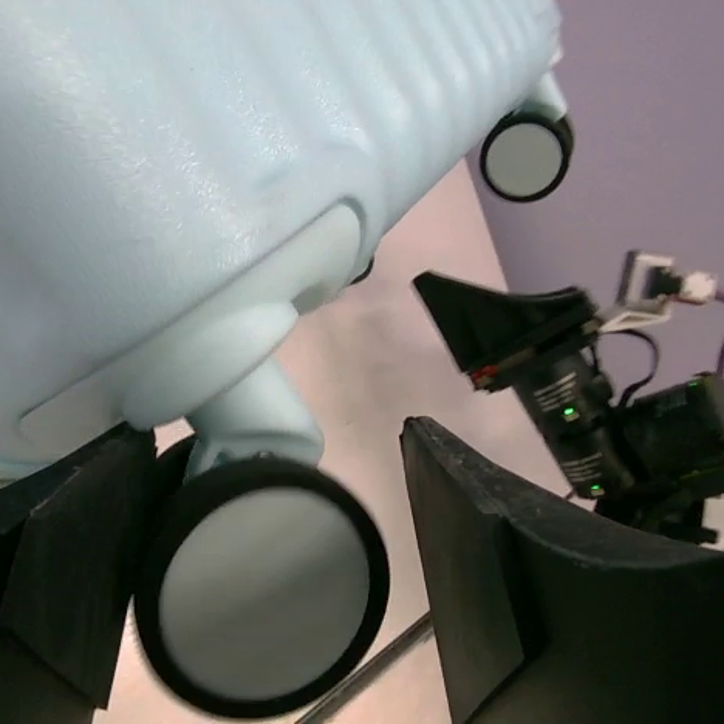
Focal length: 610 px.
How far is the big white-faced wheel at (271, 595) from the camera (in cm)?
13.1
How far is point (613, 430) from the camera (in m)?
0.405
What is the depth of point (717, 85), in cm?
64.2
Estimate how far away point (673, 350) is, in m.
0.706
